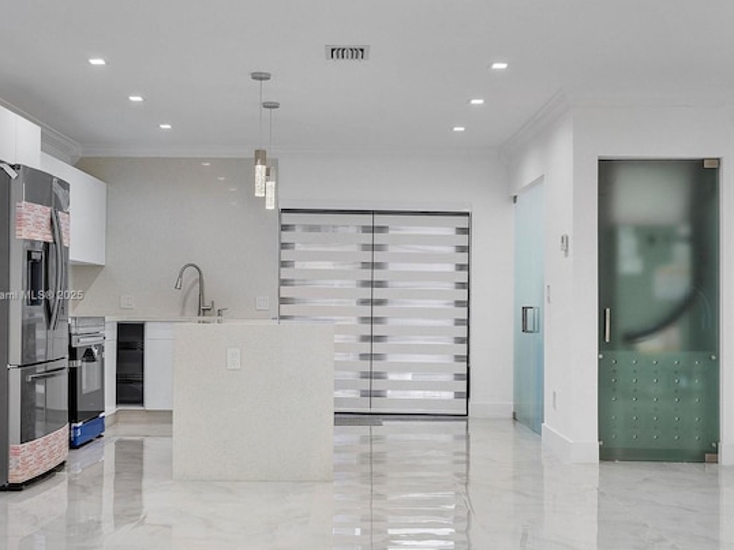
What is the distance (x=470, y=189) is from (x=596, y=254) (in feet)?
7.90

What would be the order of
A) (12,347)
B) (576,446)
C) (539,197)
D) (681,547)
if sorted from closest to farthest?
(681,547) < (12,347) < (576,446) < (539,197)

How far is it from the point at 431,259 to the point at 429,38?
11.7ft

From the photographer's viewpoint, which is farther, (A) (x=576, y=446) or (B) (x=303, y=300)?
(B) (x=303, y=300)

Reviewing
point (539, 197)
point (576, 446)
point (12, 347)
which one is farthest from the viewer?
point (539, 197)

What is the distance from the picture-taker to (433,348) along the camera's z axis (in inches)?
312

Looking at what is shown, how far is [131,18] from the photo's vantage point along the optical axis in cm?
429

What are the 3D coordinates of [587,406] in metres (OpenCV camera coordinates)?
(1.60, 0.95, 5.63)

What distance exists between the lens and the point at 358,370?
7.86 m

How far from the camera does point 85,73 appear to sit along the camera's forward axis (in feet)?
17.4

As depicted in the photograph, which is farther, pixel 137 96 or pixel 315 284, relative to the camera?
pixel 315 284

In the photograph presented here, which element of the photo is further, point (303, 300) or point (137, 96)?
point (303, 300)

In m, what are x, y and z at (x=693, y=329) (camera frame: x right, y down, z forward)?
(2.40, 0.40, 5.75)

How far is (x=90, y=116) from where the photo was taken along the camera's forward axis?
6538 millimetres

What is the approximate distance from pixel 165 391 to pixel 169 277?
51.7 inches

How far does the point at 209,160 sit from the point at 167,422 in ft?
8.75

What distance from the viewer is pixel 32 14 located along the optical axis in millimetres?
4229

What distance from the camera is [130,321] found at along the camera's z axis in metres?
6.96

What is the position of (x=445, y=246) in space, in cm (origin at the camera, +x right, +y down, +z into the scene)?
(80, -29, 797)

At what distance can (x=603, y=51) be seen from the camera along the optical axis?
4.82 m

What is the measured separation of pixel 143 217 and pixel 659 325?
496 centimetres

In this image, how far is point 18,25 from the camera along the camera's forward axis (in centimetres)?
440

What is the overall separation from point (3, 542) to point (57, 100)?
3710mm
